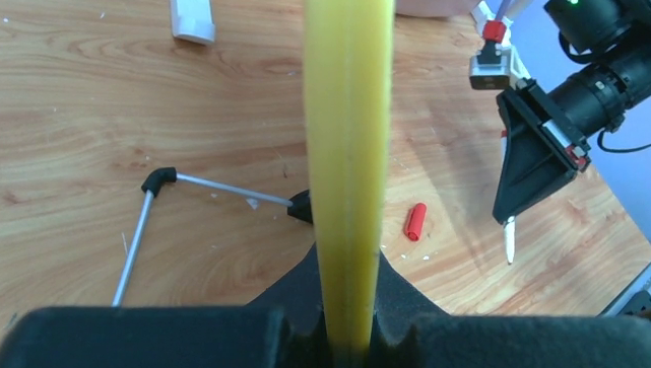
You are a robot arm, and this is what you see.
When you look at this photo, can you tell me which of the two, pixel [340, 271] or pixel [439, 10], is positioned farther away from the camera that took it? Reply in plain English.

Pixel [439, 10] is deeper.

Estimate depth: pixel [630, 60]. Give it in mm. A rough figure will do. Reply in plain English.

364 millimetres or so.

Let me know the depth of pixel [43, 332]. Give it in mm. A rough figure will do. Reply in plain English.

Roughly 35 millimetres.

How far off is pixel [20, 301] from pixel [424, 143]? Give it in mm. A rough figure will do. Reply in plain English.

The distance is about 383 millimetres.

